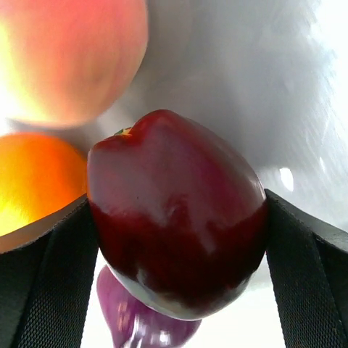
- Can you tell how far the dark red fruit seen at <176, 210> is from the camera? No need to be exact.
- 0.10 meters
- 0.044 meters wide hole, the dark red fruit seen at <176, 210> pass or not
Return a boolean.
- False
